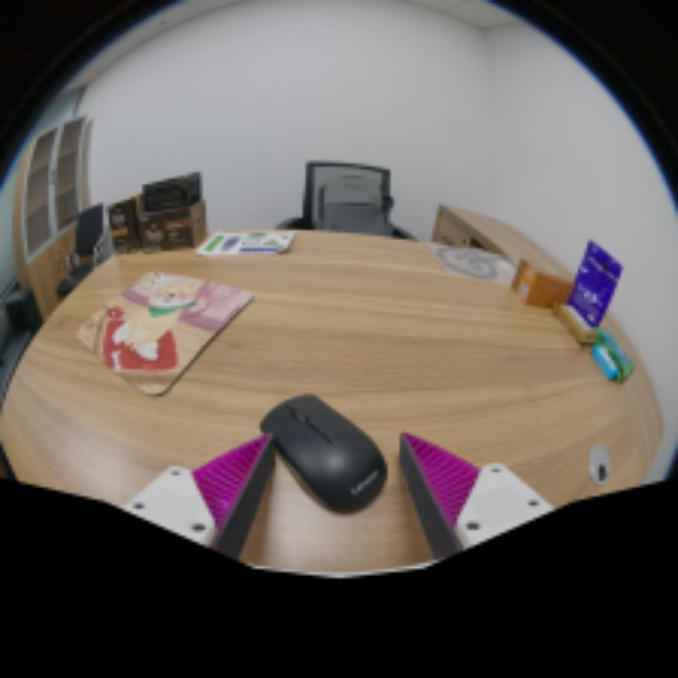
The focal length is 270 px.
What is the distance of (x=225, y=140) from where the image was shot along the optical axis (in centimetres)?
122.9

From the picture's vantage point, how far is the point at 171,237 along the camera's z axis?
468 mm

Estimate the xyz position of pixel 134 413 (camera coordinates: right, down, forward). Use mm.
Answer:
(-202, 74, 193)

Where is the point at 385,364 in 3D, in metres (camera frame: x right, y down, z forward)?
(0.050, 0.029, 0.282)

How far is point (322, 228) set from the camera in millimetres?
1073

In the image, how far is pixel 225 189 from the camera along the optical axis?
4.763 ft

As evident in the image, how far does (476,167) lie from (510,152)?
0.311m

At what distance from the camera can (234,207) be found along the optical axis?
1539mm

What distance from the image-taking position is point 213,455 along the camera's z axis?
0.182 m

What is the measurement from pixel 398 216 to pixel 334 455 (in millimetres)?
1731

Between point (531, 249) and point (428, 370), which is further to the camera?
point (531, 249)

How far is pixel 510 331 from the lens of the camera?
35.8cm

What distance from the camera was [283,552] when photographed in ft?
0.433

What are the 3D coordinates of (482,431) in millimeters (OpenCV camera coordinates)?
(141, 92, 221)

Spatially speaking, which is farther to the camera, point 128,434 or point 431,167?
point 431,167

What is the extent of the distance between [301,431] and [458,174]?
1855 mm

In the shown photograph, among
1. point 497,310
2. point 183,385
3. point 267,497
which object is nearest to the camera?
point 267,497

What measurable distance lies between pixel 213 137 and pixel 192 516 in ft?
6.388

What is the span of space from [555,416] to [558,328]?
0.854 ft

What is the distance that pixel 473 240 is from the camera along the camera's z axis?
0.933 metres

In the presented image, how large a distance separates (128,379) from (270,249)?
36.7cm

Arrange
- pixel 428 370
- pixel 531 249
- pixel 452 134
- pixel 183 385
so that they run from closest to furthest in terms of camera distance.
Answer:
pixel 183 385, pixel 428 370, pixel 531 249, pixel 452 134

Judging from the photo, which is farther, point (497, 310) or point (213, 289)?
point (497, 310)
